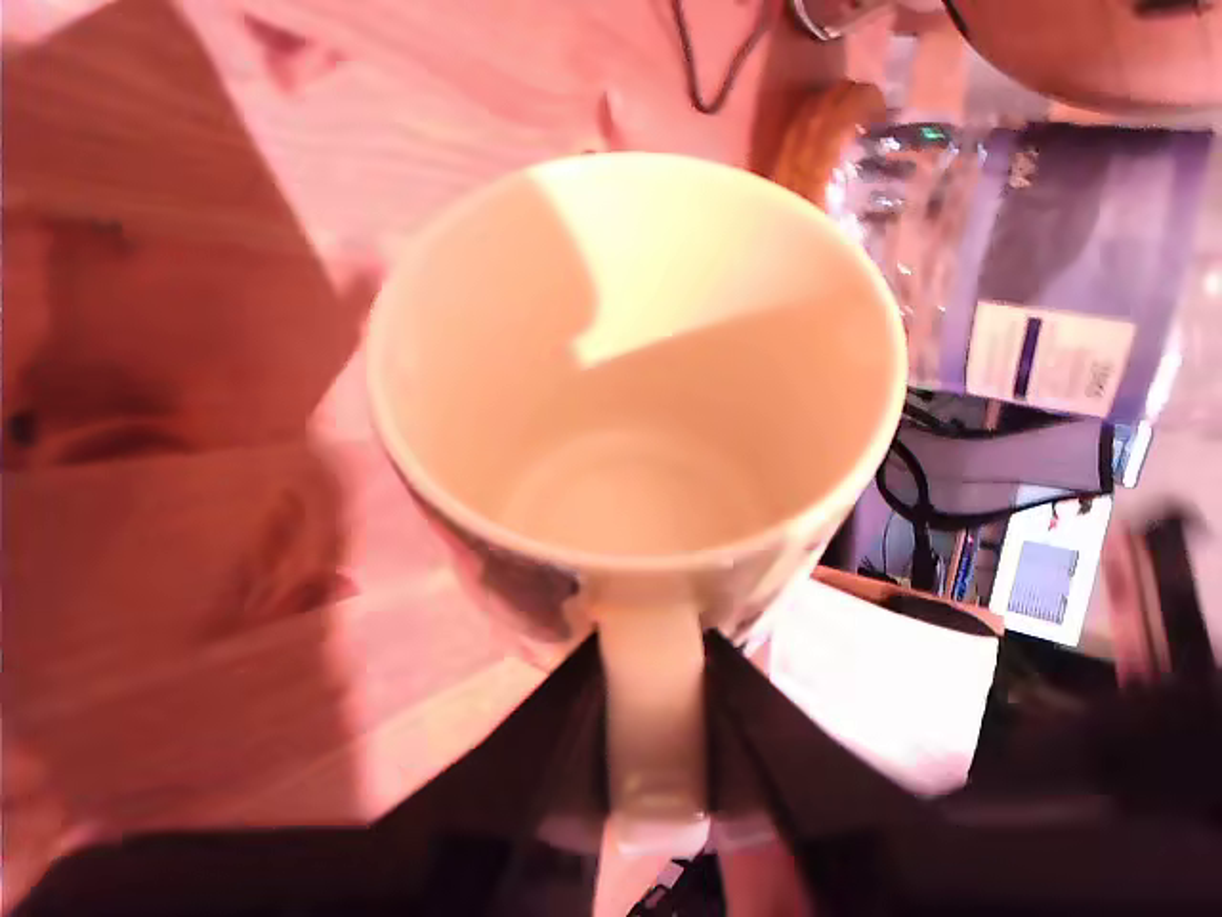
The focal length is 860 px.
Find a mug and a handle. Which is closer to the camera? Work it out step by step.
Mug: at (638, 363), depth ≈ 18.6 cm
Handle: at (652, 644), depth ≈ 11.6 cm
Compare the depths: 11.6 < 18.6
Closer: handle
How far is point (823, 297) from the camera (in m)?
0.150
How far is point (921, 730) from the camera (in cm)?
122.2
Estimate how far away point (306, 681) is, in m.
0.240
